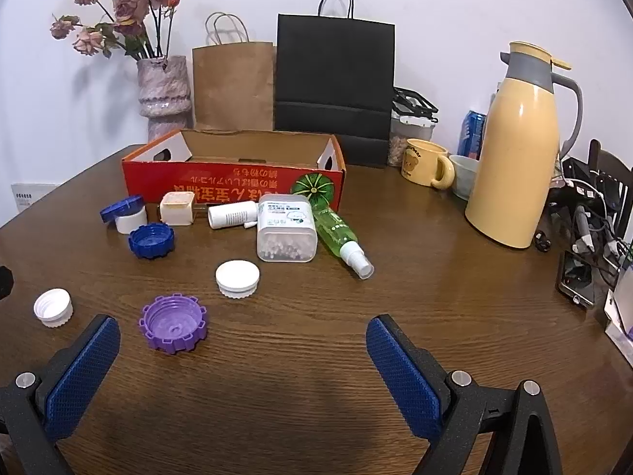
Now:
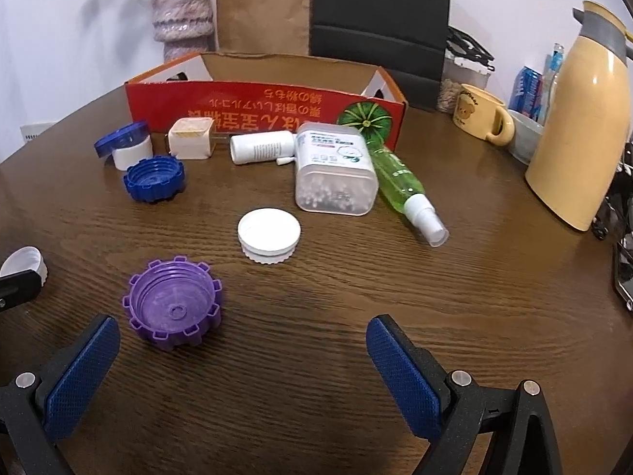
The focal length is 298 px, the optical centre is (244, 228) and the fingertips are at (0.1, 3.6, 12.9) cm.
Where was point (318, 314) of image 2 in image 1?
[275, 329]
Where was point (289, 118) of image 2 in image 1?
[253, 190]
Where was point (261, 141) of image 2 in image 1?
[232, 210]
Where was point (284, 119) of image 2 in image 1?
[249, 191]
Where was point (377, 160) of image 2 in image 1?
[321, 219]
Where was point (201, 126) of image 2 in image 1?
[185, 199]
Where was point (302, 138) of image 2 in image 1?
[261, 207]
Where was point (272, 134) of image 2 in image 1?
[240, 204]
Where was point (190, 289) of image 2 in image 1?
[184, 316]
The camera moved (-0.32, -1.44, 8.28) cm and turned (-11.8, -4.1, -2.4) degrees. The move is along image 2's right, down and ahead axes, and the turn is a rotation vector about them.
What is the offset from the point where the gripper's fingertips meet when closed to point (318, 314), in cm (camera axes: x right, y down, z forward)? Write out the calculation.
Match in image 1: (275, 329)
Lens distortion: small
Corrected for the turn = (275, 329) rotated by (11.8, 4.1, 2.4) degrees = (292, 266)
Parallax in y = 266 − 314 = -48 px
Pixels from centre = 266 − 228 = 38 px
Depth = (focal length × move down − pixels from centre × move ahead) ÷ parallax = (298 × (-1.44) − 38 × 8.28) ÷ (-48) = (-429.12 − 314.64) ÷ (-48) = -743.76 ÷ (-48) = 15.5 cm
Right of the camera ≈ 4.1 cm
Down from the camera ≈ 4.7 cm
From the fingertips = (right, down, depth) − fingertips = (4.1, 4.7, 15.5) − (0.1, 3.6, 12.9) = (4.0, 1.1, 2.6) cm
Is that point where the fingertips would close? no
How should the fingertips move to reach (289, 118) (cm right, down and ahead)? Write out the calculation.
Match in image 1: (253, 190)
Lens distortion: too large to triangulate
Estimated depth ≈ 29.3 cm
Right of the camera ≈ 4.7 cm
Down from the camera ≈ -11.5 cm
From the fingertips = (right, down, depth) − fingertips = (4.7, -11.5, 29.3) − (0.1, 3.6, 12.9) = (4.6, -15.1, 16.4) cm
Is that point where the fingertips would close? no
